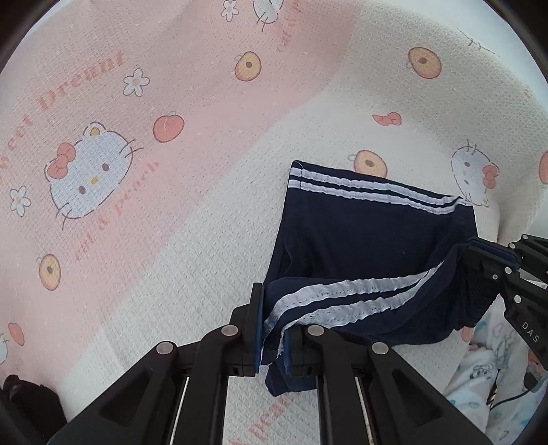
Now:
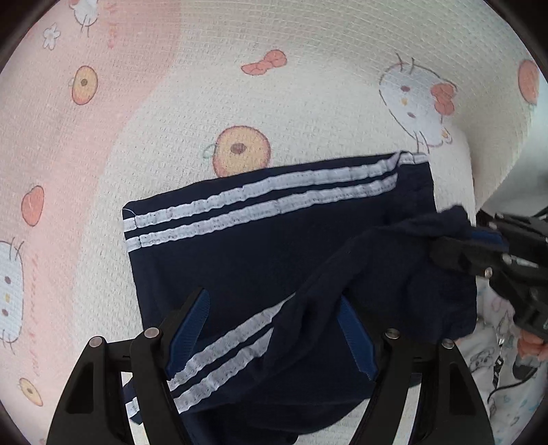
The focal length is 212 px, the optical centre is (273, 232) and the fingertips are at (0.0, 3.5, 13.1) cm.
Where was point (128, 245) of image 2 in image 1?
[289, 183]
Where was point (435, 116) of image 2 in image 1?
[482, 187]
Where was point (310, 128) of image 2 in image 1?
[409, 168]
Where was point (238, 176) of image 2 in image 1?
[370, 176]
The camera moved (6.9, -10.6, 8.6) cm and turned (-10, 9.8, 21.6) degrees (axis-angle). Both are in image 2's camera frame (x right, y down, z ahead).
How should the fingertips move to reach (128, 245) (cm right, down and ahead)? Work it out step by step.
Same point in image 1: (289, 183)
Lens distortion: large, but it has little effect on this depth
Corrected for the turn = (289, 183) rotated by (10, -9.8, -21.6) degrees = (225, 146)
Disparity in y = 146 - 245 = -99 px
Pixels from centre = 146 - 232 = -86 px
Depth = (focal length × move down - pixels from centre × move ahead) / disparity = (212 × (-10.6) - (-86) × 8.6) / (-99) = (-2247.2 - (-739.6)) / (-99) = -1507.6 / (-99) = 15.2 cm
Right of the camera ≈ -12.5 cm
Down from the camera ≈ 1.2 cm
Offset = (right, down, depth) - fingertips = (-12.5, 1.2, 15.2) - (0.0, 3.5, 13.1) = (-12.5, -2.3, 2.1) cm
Is that point where the fingertips would close? no
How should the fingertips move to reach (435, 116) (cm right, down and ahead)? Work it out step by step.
Same point in image 1: (482, 187)
Lens distortion: too large to triangulate
Depth ≈ 16.6 cm
Right of the camera ≈ 19.0 cm
Down from the camera ≈ -13.6 cm
Offset = (right, down, depth) - fingertips = (19.0, -13.6, 16.6) - (0.0, 3.5, 13.1) = (19.0, -17.1, 3.5) cm
Is that point where the fingertips would close? no
